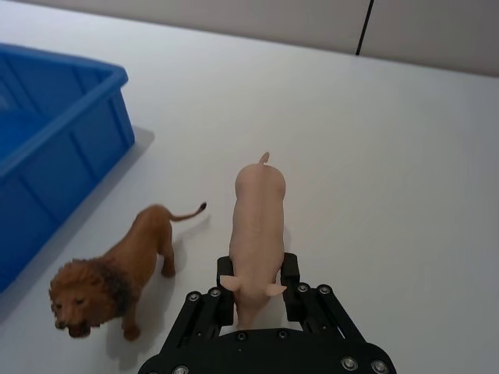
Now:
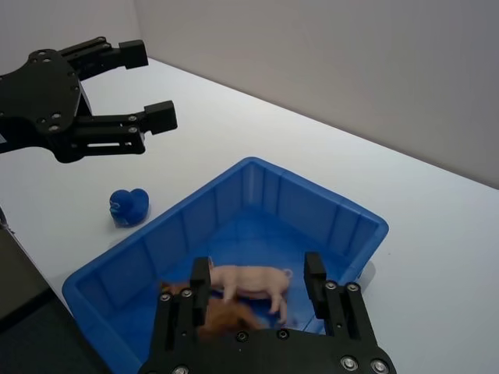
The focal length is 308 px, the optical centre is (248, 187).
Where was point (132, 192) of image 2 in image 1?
out of view
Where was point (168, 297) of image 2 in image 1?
on the gripper
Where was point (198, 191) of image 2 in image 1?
out of view
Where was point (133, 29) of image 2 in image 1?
out of view
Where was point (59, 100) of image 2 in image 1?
out of view
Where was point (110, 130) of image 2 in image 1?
moved
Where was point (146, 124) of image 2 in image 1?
out of view
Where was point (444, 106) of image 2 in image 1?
out of view
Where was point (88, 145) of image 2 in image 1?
moved
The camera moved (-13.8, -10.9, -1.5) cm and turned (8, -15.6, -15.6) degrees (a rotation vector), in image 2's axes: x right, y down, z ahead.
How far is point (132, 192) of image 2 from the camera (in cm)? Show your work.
Same point in image 1: out of view, so can't triangulate
Estimated depth ≈ 39.0 cm
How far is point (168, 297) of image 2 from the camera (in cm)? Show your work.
Same point in image 1: it moves with the camera, so can't triangulate
Estimated depth ≈ 14.2 cm
